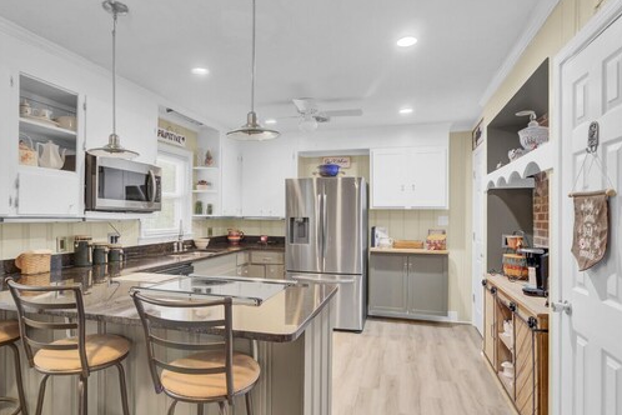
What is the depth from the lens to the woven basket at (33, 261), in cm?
265.9
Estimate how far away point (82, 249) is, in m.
3.13
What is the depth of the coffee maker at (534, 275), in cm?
245.7
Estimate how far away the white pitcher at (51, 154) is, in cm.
266.8
